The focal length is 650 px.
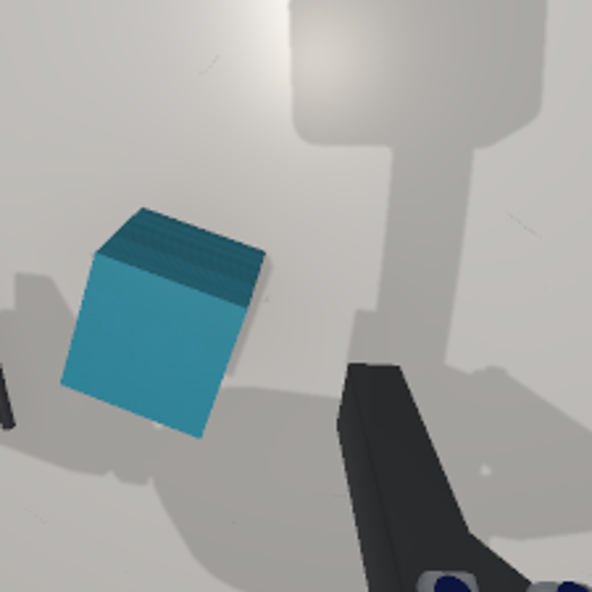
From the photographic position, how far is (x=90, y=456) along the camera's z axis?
0.177 meters

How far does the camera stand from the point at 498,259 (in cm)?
14.6

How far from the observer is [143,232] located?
5.27 inches

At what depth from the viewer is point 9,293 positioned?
15.8 centimetres

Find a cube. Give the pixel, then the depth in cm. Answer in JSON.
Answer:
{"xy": [161, 319], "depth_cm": 12.3}

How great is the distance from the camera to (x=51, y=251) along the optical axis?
15.3 centimetres

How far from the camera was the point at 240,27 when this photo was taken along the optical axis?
0.421 ft

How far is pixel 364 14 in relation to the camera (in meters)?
0.126
